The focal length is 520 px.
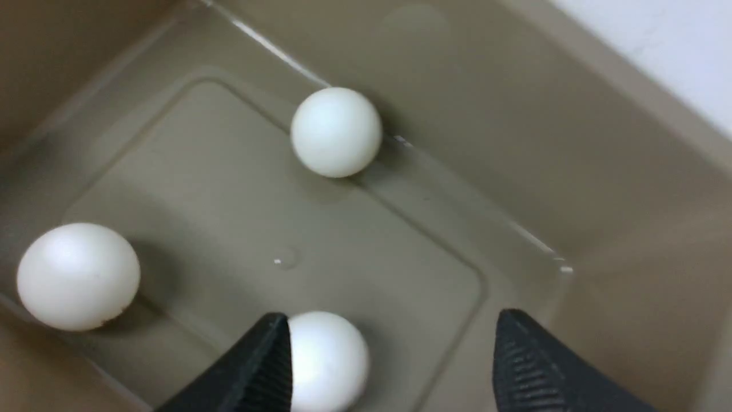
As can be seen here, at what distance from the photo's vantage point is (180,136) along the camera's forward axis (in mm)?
238

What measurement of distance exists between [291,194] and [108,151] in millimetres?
82

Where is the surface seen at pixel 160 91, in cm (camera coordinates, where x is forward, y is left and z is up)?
(24.5, 10.2, 5.8)

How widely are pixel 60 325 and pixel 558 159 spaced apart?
203mm

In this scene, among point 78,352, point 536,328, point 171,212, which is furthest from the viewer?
point 171,212

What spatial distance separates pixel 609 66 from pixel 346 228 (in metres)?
0.126

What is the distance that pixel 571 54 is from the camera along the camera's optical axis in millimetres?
183

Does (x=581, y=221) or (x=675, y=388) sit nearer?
(x=675, y=388)

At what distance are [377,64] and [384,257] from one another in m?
0.089

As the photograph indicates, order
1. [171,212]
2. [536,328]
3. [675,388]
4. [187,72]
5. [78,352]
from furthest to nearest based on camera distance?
1. [187,72]
2. [171,212]
3. [78,352]
4. [675,388]
5. [536,328]

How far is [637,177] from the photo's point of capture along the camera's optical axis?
0.683 ft

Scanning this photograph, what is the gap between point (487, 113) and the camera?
227 mm

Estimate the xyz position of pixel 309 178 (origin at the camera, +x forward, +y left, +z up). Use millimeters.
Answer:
(244, 32, 18)

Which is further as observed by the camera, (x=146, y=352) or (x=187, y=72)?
(x=187, y=72)

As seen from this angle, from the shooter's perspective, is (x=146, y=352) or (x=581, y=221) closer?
(x=146, y=352)

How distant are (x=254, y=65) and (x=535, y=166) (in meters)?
0.144

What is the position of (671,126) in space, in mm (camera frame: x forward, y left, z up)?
(184, -104, 31)

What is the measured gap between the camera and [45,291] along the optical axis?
0.579 ft

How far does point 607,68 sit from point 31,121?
223mm

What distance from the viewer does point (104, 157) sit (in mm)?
230

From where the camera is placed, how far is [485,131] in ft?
0.772

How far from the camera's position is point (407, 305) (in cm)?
23.5

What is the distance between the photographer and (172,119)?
0.787 ft
